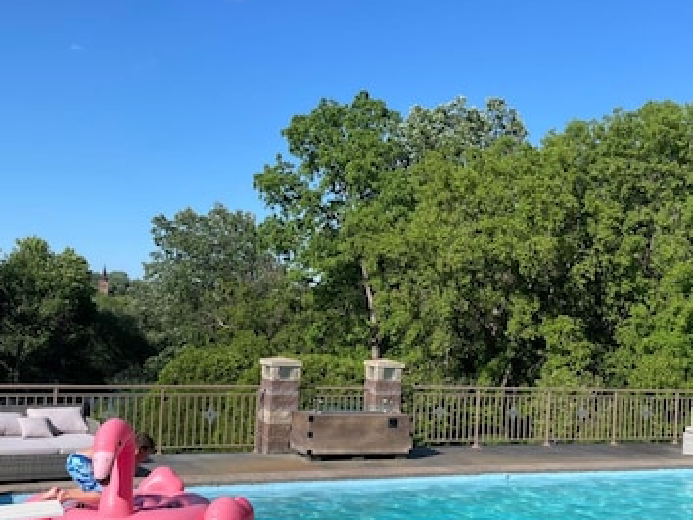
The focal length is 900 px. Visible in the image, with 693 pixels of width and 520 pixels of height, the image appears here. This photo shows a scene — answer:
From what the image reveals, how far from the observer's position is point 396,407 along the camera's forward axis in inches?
575

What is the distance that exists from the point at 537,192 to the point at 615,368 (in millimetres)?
5843

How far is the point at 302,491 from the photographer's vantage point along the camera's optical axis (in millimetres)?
11724

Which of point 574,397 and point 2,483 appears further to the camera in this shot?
point 574,397

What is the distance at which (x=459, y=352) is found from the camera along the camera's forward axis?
2737 cm

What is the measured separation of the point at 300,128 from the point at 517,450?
21.3m

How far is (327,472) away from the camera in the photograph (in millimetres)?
12297

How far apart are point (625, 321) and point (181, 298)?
98.1ft

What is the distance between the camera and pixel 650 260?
91.1 ft

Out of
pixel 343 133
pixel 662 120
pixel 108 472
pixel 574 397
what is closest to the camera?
pixel 108 472

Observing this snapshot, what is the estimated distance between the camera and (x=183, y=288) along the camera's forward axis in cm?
5134

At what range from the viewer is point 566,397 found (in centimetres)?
1711

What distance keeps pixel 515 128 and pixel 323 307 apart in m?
19.4

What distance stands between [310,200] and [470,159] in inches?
267

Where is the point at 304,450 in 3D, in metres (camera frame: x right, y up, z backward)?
(-0.62, -2.82, -13.21)

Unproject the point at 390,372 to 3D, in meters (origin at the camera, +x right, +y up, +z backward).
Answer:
(0.73, -1.86, -14.76)

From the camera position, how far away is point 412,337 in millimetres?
27060

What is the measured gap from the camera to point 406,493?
1221 cm

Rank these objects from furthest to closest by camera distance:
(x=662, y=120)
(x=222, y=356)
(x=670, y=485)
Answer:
1. (x=662, y=120)
2. (x=222, y=356)
3. (x=670, y=485)

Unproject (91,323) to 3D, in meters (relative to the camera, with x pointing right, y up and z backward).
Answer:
(-13.10, -3.29, -46.67)

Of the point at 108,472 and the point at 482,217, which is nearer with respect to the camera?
the point at 108,472

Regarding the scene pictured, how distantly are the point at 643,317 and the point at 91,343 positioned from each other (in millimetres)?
29332

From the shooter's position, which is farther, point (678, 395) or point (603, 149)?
point (603, 149)
